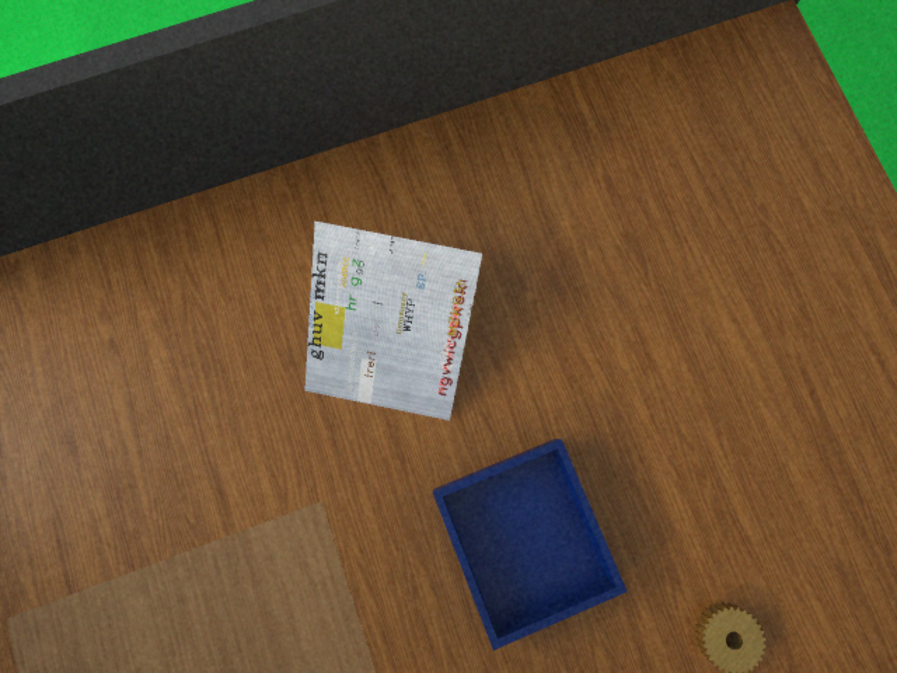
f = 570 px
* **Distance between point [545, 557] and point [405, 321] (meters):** 0.237 m
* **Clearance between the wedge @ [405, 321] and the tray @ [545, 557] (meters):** 0.051 m
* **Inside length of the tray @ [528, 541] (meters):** 0.118 m
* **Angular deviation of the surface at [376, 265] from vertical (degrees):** 54 deg
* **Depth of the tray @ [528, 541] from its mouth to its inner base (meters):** 0.029 m
